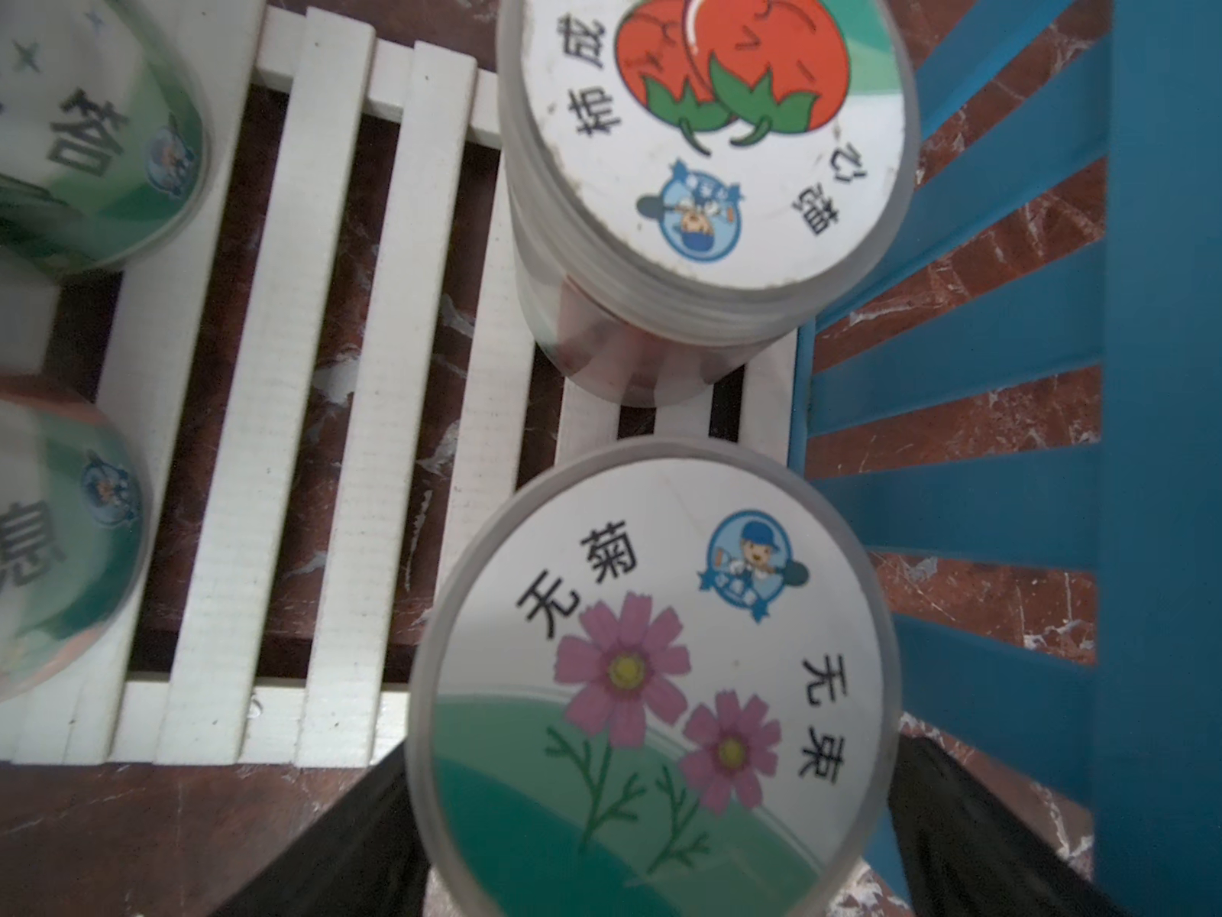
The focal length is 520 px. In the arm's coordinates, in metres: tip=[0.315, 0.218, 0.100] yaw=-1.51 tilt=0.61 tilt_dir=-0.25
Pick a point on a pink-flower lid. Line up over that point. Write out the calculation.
Pink-flower lid: at (658, 676)
Going straight down, the gripper lands at: (668, 756)
Gap right in the picture ~ -0.005 m
Gap up in the picture ~ 0.016 m
Picture right, in the arm's axes = (cos(yaw), sin(yaw)) = (cos(-1.51), sin(-1.51)) = (0.061, -0.998)
Picture up, in the arm's axes = (-sin(yaw), cos(yaw)) = (0.998, 0.061)
Move = gap right * picture right + gap up * picture up = -0.005 * (0.061, -0.998) + 0.016 * (0.998, 0.061) = (0.016, 0.006) m
Target = tip + move = (0.315, 0.218) + (0.016, 0.006) = (0.331, 0.224) m
Distance to move = sqrt(0.016**2 + 0.006**2) = 0.017 m
Already lined up (within 0.02 m)? 0.017 < 0.02, so yes
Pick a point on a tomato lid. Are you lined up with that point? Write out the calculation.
Tomato lid: at (724, 119)
Going straight down, the gripper lands at: (668, 756)
Gap right in the picture ~ 0.006 m
Gap up in the picture ~ 0.109 m
Picture right, in the arm's axes = (cos(yaw), sin(yaw)) = (cos(-1.51), sin(-1.51)) = (0.061, -0.998)
Picture up, in the arm's axes = (-sin(yaw), cos(yaw)) = (0.998, 0.061)
Move = gap right * picture right + gap up * picture up = 0.006 * (0.061, -0.998) + 0.109 * (0.998, 0.061) = (0.109, 0.001) m
Target = tip + move = (0.315, 0.218) + (0.109, 0.001) = (0.424, 0.219) m
Distance to move = sqrt(0.109**2 + 0.001**2) = 0.109 m
Lined up (within 0.02 m)? 0.109 >= 0.02, so no
